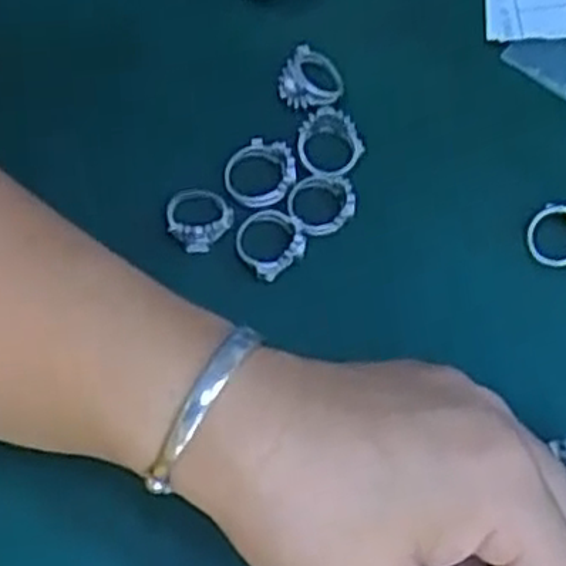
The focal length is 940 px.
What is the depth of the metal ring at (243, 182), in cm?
31.6
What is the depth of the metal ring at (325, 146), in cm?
31.9
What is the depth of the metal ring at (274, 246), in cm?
30.8
